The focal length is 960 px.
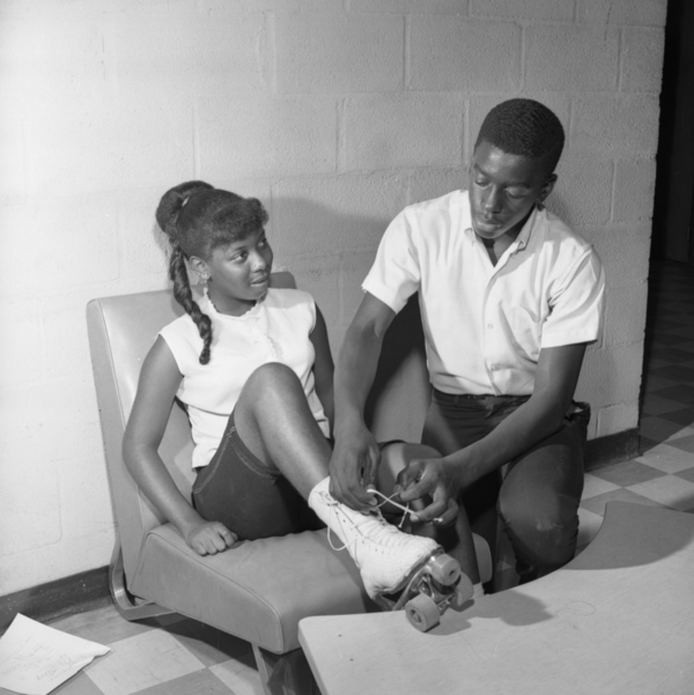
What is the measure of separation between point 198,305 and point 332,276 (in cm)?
52

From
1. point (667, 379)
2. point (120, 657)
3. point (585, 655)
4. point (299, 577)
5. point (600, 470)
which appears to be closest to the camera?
point (585, 655)

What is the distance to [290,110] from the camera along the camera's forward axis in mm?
2375

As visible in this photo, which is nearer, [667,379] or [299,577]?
[299,577]

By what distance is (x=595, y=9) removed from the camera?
289cm

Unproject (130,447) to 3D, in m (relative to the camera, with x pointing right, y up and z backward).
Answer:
(-0.46, -0.21, -2.03)

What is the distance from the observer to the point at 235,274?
2053mm

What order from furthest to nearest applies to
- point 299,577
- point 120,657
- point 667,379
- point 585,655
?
point 667,379 > point 120,657 > point 299,577 > point 585,655

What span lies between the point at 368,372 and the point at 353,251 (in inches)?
22.2

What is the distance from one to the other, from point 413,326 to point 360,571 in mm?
924

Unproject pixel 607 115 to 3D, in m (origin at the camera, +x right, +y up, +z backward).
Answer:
(0.81, 0.72, -3.00)

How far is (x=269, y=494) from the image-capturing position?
1.97m

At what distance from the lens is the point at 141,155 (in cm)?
219

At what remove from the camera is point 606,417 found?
3275 mm

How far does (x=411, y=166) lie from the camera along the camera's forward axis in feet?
8.60

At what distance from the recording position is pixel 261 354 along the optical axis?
2102 mm

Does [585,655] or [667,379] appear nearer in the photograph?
[585,655]

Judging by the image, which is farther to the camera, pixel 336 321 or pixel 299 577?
pixel 336 321

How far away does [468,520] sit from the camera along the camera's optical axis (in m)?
2.07

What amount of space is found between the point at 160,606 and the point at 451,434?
78 centimetres

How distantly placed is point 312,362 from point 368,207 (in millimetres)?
589

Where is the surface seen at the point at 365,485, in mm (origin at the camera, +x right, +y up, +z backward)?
(34, -261, -1819)

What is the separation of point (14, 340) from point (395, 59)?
3.94ft
